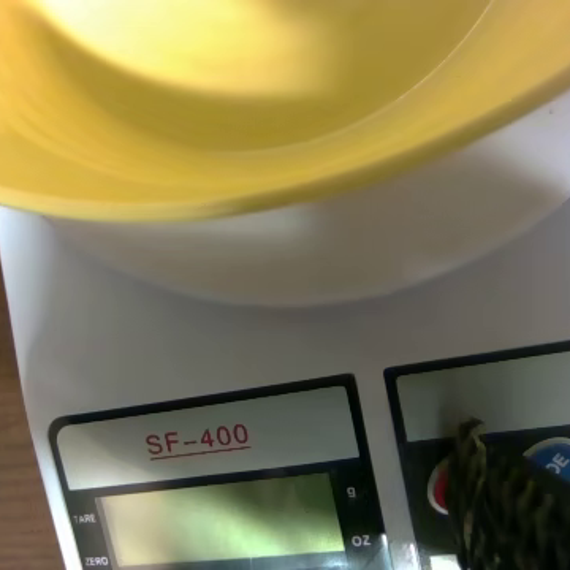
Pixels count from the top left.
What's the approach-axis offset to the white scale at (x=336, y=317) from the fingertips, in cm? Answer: 1.5 cm
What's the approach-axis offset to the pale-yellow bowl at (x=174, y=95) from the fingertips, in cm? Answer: 2.4 cm
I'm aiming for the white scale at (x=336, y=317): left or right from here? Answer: right
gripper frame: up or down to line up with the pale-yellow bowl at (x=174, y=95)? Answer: up
